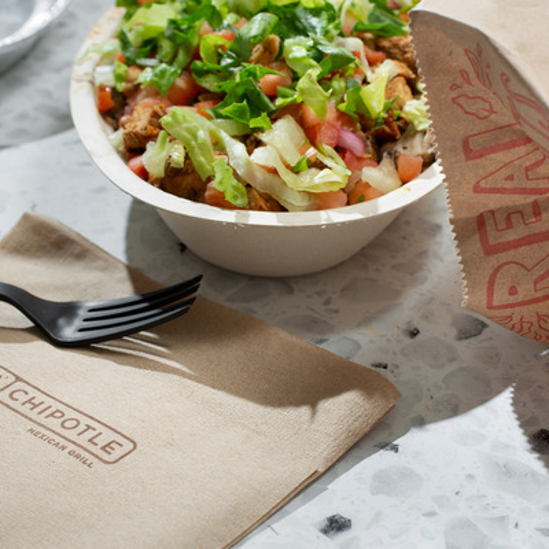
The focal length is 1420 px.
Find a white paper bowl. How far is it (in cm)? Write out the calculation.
Location: (238, 225)
Edge pixels: (76, 126), (353, 253)
Size in pixels = sqrt((353 - 76)^2 + (253 - 126)^2) = 305 px
Real size: about 12.2 cm
Distance = focal length * real size / size in pixels = 1420 * 12.2 / 305 = 56.8 cm
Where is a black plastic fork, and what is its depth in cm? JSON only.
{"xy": [24, 301], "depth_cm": 56.7}
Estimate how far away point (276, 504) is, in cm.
49.8
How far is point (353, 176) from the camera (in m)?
0.57
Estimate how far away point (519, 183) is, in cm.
52.4
